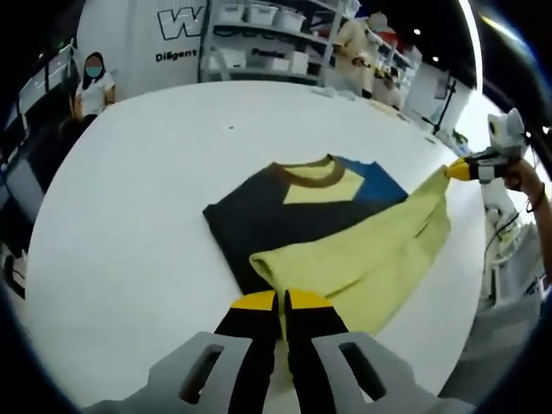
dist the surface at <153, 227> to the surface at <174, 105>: 0.45 m
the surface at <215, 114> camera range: 0.39 m
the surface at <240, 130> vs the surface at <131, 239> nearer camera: The surface at <131, 239>
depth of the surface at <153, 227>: 0.17 m
